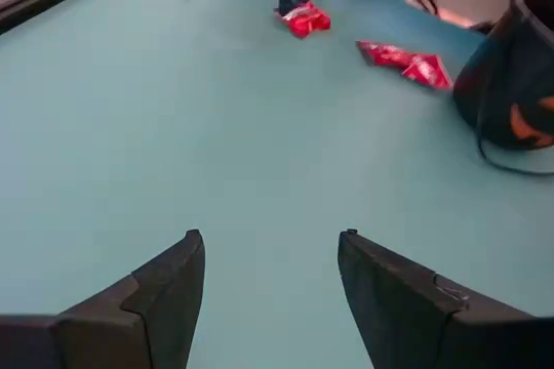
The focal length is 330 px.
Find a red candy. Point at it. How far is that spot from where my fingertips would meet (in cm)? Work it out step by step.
Where the fingertips would meet: pixel (273, 246), depth ≈ 11.0 cm
Red candy: pixel (421, 67), depth ≈ 47.3 cm
Ahead = object depth − fingertip depth = 47.3 − 11.0 = 36.3 cm
Right of the fingertips ≈ 24.6 cm
Down from the fingertips ≈ -19.3 cm
Distance = √(ahead² + right² + down²) = √(36.3² + 24.6² + (-19.3)²) = 47.9 cm
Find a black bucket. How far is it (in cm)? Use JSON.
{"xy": [512, 81], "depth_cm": 37.3}
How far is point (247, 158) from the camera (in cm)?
33.1
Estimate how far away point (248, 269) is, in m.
0.269
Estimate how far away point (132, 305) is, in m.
0.061
